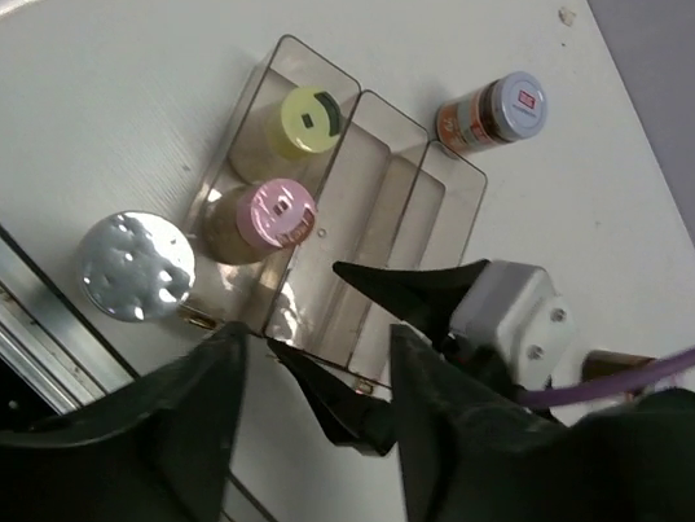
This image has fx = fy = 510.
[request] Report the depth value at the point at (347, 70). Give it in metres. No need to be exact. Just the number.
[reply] 0.49
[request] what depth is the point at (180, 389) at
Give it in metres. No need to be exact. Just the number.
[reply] 0.09
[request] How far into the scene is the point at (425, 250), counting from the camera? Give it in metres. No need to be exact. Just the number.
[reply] 0.53
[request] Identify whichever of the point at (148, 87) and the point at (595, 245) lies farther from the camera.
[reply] point at (595, 245)
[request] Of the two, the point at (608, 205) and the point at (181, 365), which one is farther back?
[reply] point at (608, 205)
